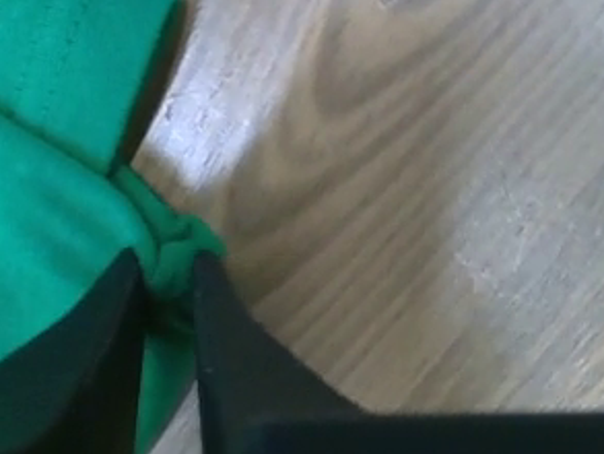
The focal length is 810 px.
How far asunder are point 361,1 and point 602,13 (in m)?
0.038

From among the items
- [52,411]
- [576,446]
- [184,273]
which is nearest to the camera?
[576,446]

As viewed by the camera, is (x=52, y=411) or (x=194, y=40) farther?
(x=194, y=40)

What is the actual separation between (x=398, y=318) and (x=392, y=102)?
4.0 centimetres

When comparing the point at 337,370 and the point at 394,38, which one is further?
the point at 337,370

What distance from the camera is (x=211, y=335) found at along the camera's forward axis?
10.1 cm

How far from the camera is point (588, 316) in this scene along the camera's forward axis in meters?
0.148

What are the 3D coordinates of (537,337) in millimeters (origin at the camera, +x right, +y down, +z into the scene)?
(41, 19, 151)

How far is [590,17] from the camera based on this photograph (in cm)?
13.2

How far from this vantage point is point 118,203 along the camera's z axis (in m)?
0.147

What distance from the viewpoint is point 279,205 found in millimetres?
150

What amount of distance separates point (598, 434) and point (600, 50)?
11.0 cm

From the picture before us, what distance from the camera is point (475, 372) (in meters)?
0.155

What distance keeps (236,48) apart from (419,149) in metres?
0.037

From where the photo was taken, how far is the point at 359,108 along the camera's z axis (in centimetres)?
14.2

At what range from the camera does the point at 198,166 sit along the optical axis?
14.9cm

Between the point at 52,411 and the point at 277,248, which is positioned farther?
the point at 277,248

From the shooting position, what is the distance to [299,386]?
0.087 m

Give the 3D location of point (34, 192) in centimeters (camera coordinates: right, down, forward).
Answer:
(-5.0, -0.6, 14.7)

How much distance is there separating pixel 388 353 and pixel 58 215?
6.7 cm

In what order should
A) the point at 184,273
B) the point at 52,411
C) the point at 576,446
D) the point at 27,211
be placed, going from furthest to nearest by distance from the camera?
the point at 27,211 > the point at 184,273 > the point at 52,411 > the point at 576,446

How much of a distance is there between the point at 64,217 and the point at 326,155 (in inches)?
1.98

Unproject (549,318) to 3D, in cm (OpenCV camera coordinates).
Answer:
(4.3, 1.6, 14.9)
